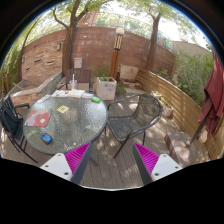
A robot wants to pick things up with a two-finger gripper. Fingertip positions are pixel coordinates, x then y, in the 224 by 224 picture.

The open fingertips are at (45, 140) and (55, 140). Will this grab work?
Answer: No

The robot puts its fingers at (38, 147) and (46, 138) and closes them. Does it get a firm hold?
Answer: No

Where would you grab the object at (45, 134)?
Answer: [[43, 144], [48, 133]]

